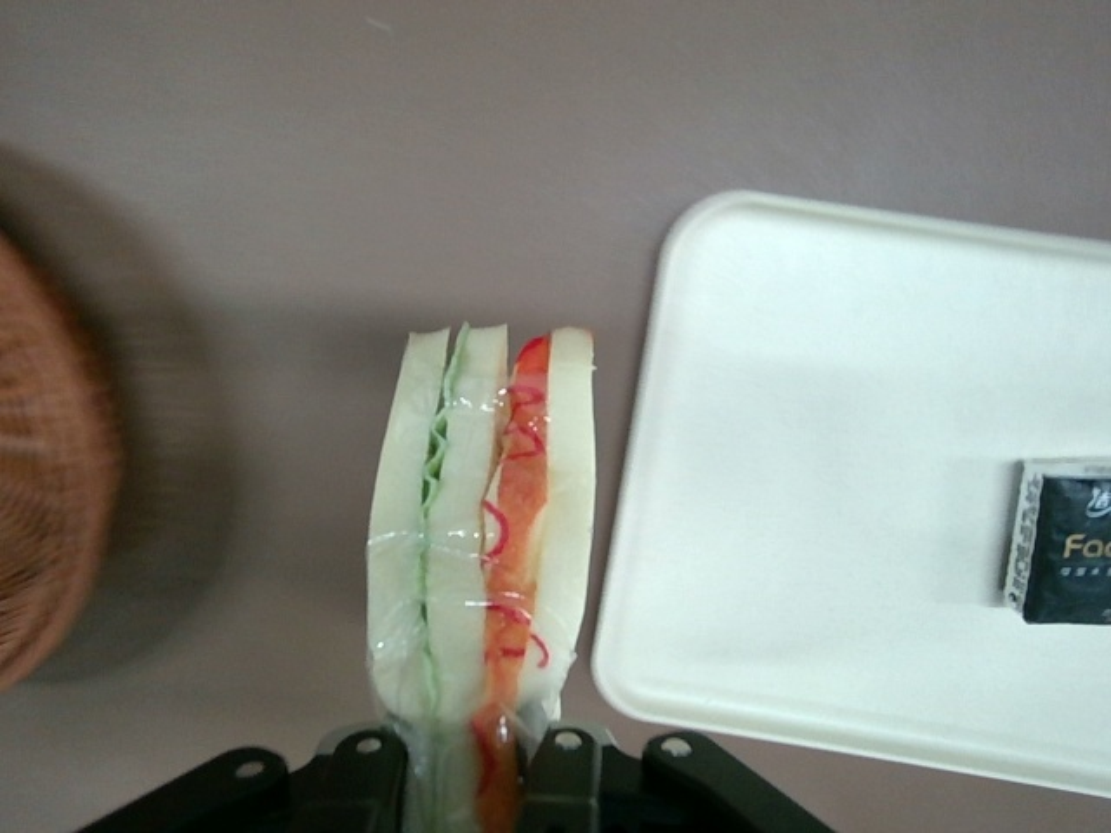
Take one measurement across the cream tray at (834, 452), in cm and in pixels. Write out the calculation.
Actual span: about 27.5 cm
Opposite edges: (846, 754), (929, 219)
Span in the image = sqrt((929 - 846)^2 + (754 - 219)^2) = 541 px
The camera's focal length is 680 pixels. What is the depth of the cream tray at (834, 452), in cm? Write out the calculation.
Depth = focal length * actual span / span in the image = 680 * 27.5 / 541 = 34.6 cm
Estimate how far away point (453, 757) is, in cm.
11.6
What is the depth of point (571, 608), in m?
0.129
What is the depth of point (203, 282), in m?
0.328
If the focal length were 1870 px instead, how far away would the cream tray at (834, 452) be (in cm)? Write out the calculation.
Depth = focal length * actual span / span in the image = 1870 * 27.5 / 541 = 95.1 cm
